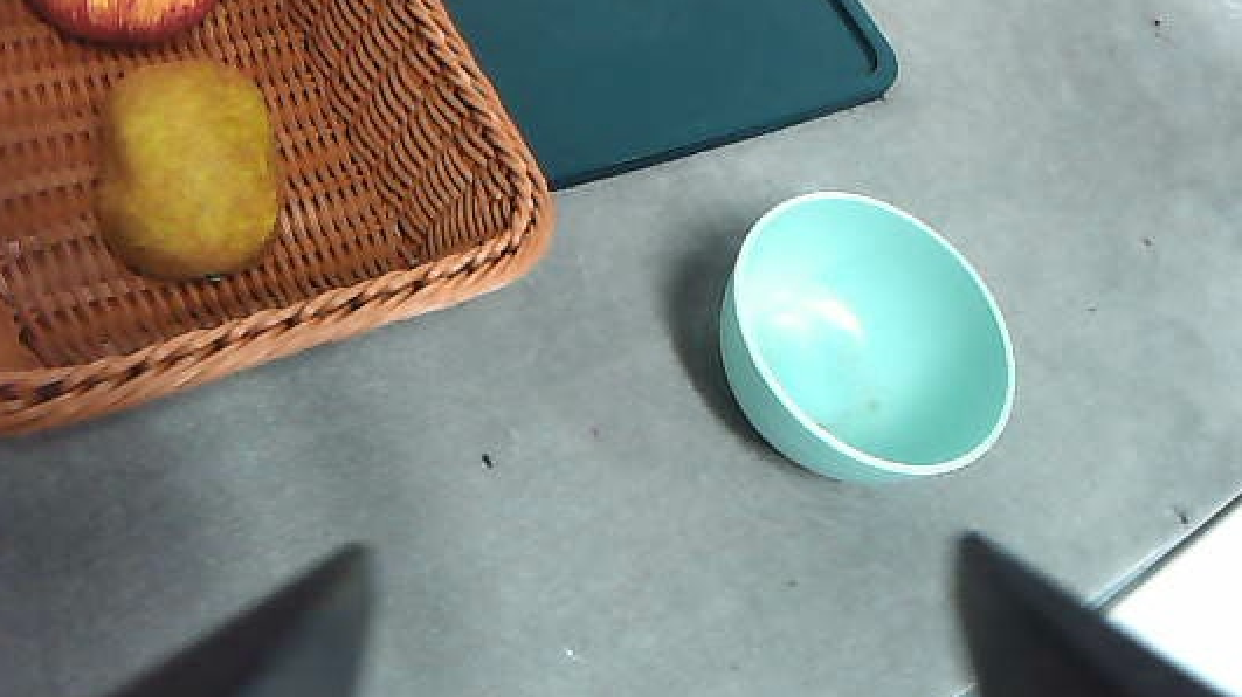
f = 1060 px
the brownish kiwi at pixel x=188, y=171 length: 6.9 centimeters
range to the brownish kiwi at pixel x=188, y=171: 32.2 centimeters
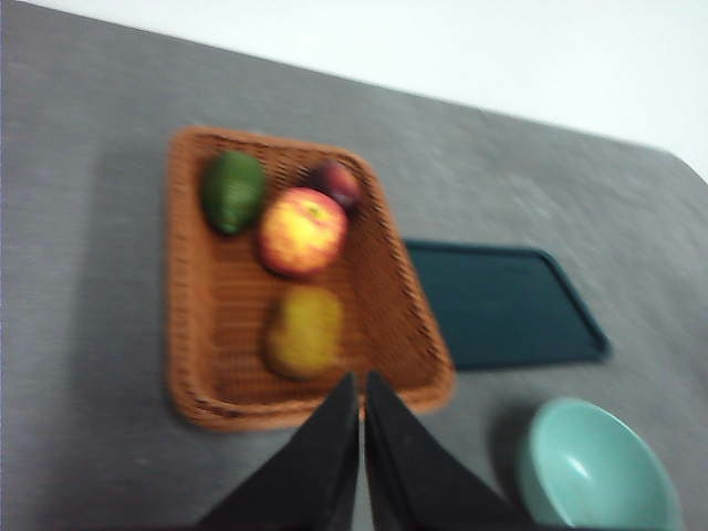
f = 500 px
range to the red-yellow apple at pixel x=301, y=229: 39.7 centimeters
